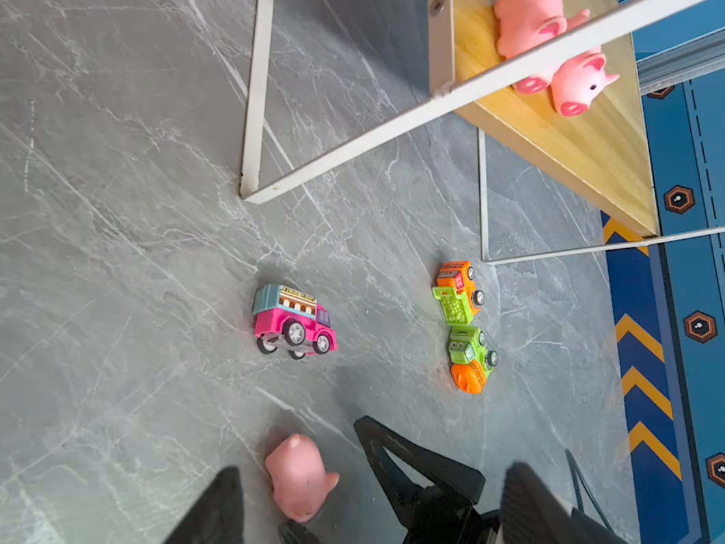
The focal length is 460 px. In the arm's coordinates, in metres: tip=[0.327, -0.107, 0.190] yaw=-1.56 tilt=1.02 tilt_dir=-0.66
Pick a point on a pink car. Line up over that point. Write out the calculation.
Pink car: pixel (291, 317)
Where the gripper would land: (96, 423)
Offset right in the picture ≈ 0.088 m
Offset up in the picture ≈ 0.049 m
Picture right, in the arm's axes = (cos(yaw), sin(yaw)) = (cos(-1.56), sin(-1.56)) = (0.011, -1.000)
Picture up, in the arm's axes = (-sin(yaw), cos(yaw)) = (1.000, 0.011)
Move = offset right × picture right + offset up × picture up = 0.088 × (0.011, -1.000) + 0.049 × (1.000, 0.011) = (0.050, -0.087) m
Goal = tip + move = (0.327, -0.107) + (0.050, -0.087) = (0.377, -0.194) m
Distance to move = √(0.050² + (-0.087)²) = 0.100 m
Lined up before the move (within 0.02 m)? 0.100 ≥ 0.02, so no
